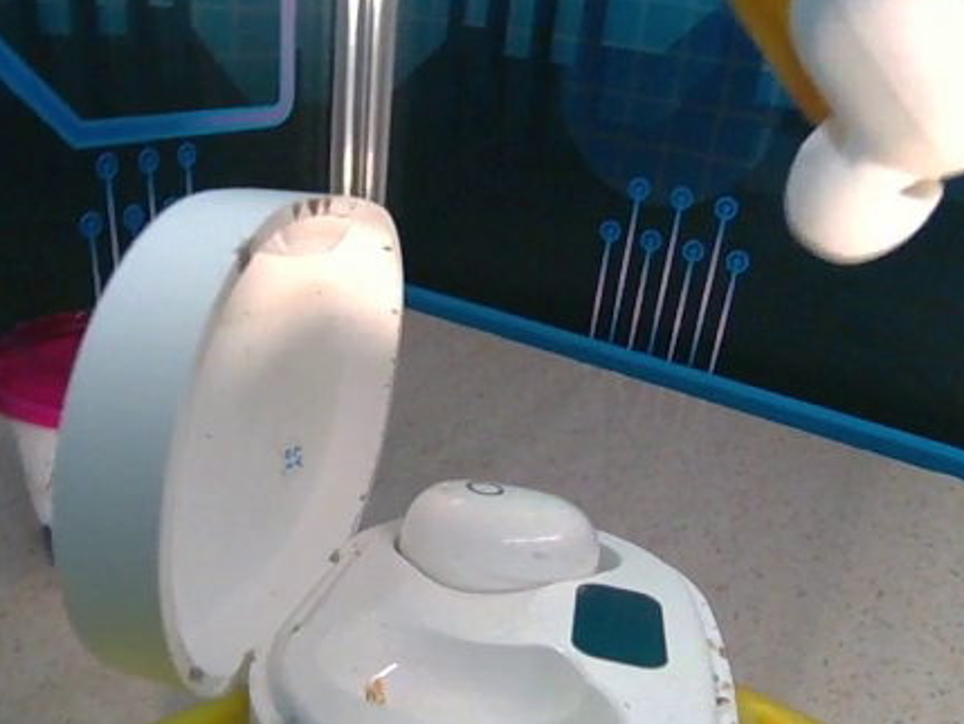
The estimated distance from the glossy white earbud near [475, 536] to the charging case near [495, 713] is 21 millimeters.
The scene depth at the charging case is 65 millimeters.
Measured end to end, the glossy white earbud near [475, 536] is approximately 20 millimeters.
